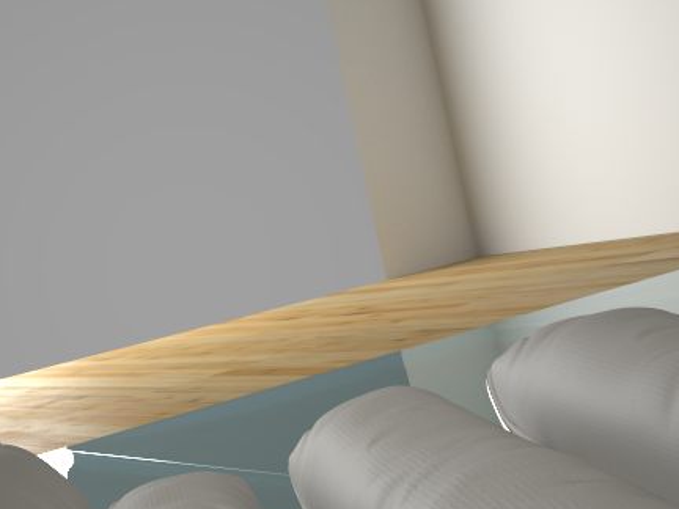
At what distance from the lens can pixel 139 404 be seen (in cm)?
431

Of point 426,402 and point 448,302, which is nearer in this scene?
point 426,402

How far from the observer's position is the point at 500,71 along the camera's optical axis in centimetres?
749

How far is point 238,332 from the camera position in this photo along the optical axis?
6208 millimetres

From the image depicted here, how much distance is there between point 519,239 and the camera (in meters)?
7.64

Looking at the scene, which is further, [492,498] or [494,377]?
[494,377]

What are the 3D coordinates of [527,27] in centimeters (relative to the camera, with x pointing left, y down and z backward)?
(-96, -117, -727)

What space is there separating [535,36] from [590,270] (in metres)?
1.95

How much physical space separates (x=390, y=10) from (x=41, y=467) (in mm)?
7020

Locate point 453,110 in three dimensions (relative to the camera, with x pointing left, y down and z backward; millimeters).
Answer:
(-629, -804, -7864)

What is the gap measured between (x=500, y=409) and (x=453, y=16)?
6811 mm

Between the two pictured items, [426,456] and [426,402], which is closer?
[426,456]

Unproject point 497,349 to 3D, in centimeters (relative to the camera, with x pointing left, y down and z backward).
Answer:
(-43, 26, -391)

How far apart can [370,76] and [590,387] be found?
683 centimetres

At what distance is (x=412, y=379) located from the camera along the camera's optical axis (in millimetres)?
3665

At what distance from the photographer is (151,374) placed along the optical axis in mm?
5133

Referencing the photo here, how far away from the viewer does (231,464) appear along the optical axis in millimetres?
2948

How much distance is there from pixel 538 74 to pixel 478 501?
6.79 metres

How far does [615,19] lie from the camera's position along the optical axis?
6789 mm

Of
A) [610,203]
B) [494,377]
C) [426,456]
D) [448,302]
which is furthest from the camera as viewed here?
[610,203]

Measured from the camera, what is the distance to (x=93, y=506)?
278 cm

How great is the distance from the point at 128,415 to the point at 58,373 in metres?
2.00

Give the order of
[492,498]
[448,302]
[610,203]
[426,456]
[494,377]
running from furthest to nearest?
[610,203] → [448,302] → [494,377] → [426,456] → [492,498]
